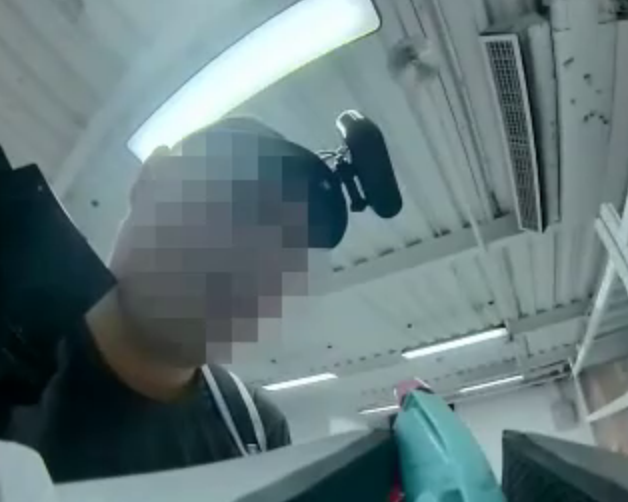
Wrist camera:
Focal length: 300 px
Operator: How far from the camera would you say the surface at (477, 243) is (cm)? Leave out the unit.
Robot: 194.1
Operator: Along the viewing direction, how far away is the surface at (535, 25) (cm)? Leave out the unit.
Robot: 82.3
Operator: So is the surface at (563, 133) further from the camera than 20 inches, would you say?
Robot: Yep.
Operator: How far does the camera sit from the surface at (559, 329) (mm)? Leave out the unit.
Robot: 3276
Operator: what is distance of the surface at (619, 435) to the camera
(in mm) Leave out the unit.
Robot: 1115
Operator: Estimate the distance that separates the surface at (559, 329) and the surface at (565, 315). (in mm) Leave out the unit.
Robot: 690
